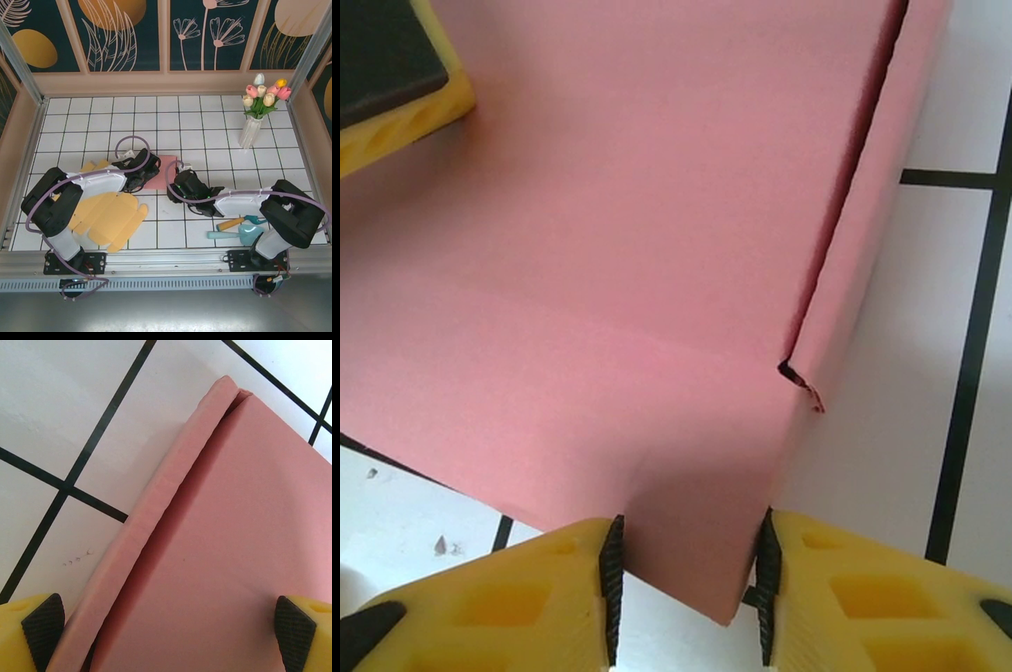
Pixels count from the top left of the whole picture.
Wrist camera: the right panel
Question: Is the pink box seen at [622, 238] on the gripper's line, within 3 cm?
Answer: No

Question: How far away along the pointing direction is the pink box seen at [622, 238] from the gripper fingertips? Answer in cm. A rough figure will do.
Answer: About 4 cm

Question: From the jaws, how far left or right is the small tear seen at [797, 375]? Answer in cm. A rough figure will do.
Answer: Right: 2 cm

